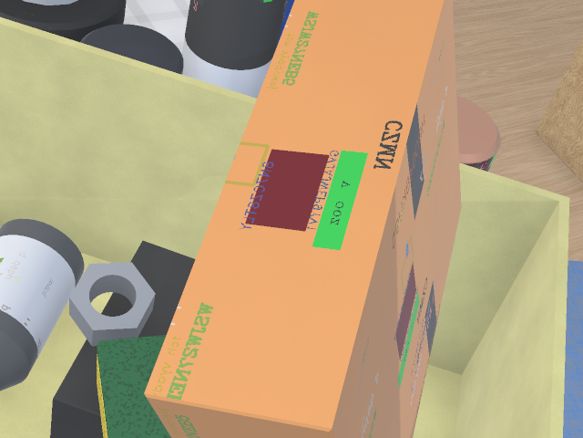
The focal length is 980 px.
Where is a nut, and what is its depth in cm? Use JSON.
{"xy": [118, 284], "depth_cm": 52.5}
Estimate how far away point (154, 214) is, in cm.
62.6
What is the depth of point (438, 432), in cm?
62.4
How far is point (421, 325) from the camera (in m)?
0.436
